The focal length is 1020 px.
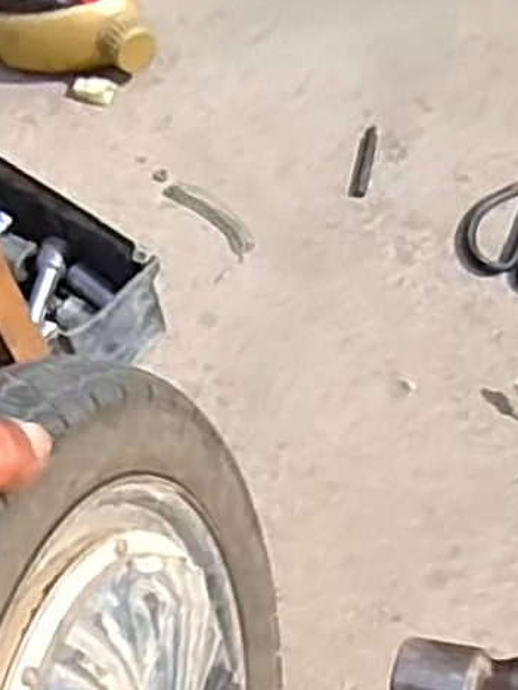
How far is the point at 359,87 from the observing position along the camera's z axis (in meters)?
0.833

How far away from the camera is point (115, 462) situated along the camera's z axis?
16.26 inches

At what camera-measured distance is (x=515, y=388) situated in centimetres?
68.1

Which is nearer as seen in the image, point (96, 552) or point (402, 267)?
point (96, 552)

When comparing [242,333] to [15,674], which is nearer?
[15,674]

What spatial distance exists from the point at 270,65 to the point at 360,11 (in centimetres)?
9.5

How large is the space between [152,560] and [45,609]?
0.068 m

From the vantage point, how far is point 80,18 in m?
0.808

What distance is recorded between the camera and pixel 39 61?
82.0cm

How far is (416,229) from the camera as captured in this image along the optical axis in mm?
756

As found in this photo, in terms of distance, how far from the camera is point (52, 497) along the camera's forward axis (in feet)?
1.199

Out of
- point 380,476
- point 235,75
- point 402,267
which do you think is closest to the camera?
point 380,476

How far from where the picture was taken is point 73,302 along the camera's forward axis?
724 millimetres

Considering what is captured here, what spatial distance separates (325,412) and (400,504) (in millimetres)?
83

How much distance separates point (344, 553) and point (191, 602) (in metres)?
0.220

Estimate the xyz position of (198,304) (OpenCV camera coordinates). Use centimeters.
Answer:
(-4.3, -2.9, 74.0)

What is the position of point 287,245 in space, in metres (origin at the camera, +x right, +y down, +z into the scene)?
(0.021, -0.073, 0.757)

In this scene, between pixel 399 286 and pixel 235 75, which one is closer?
pixel 399 286

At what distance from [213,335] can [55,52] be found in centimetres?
26.7

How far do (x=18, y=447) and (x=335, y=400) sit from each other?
393mm

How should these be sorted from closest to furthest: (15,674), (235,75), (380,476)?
(15,674), (380,476), (235,75)

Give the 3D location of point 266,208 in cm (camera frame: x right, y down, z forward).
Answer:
(0.6, -10.1, 77.3)

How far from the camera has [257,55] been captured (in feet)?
2.795
